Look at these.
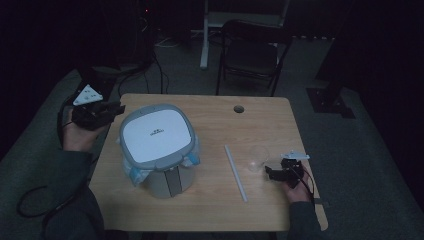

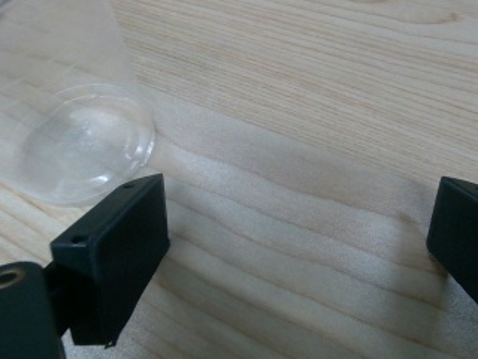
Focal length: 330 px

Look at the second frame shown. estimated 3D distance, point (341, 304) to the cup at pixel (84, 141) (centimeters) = 10.4
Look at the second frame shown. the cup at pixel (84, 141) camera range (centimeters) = 12.3
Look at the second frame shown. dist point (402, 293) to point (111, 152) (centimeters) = 10.6
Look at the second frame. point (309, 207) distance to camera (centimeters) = 10.4
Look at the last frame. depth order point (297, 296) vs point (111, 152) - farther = point (111, 152)
